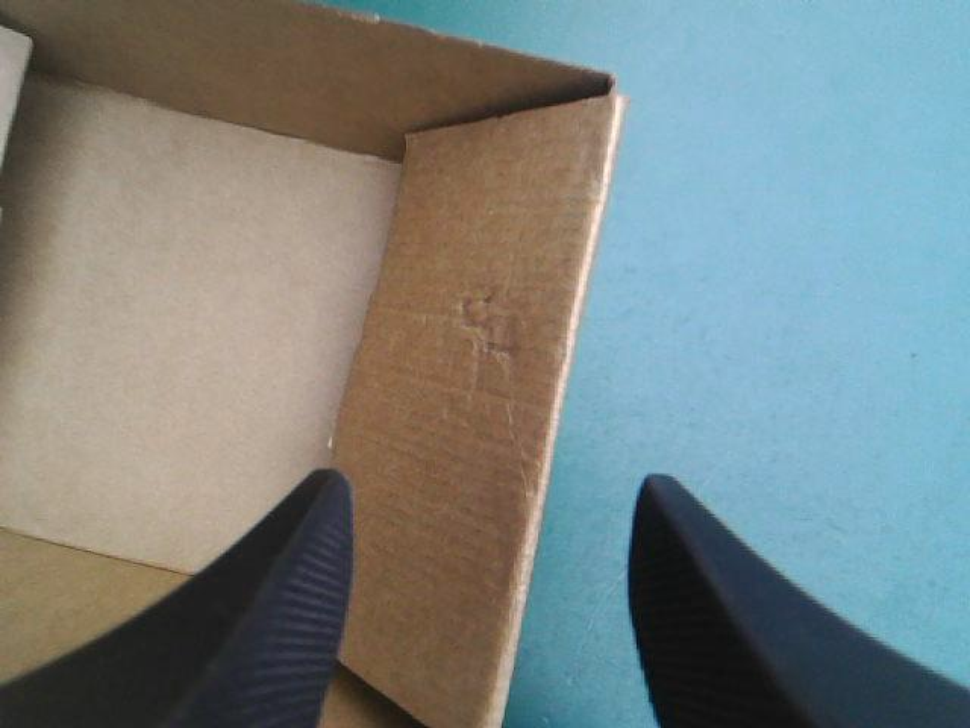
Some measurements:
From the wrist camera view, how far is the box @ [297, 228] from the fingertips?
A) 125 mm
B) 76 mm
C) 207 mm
C
